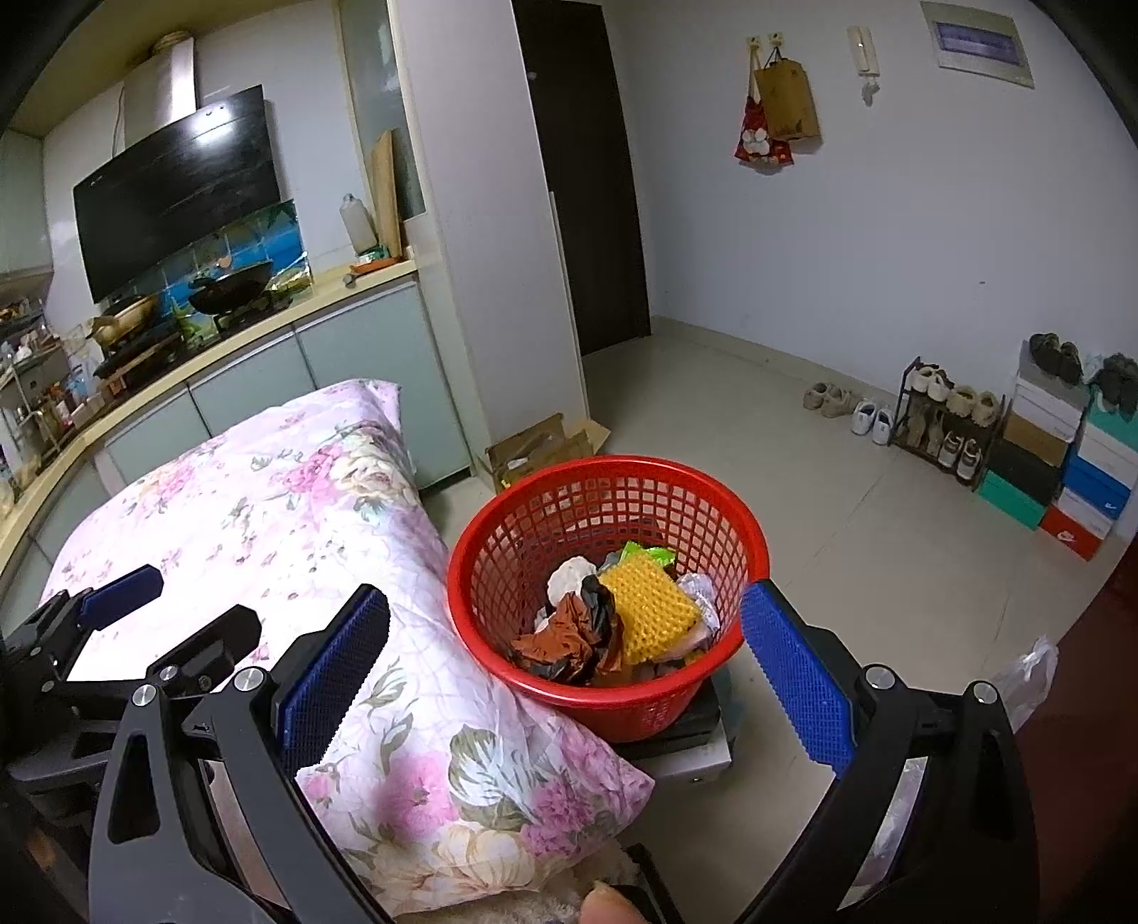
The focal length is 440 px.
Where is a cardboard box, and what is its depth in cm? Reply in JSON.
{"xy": [543, 444], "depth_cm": 116.5}
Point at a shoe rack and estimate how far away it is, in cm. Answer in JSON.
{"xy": [910, 402], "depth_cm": 118.0}
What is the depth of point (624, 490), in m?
0.356
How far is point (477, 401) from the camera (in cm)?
113.1
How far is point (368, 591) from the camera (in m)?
0.099
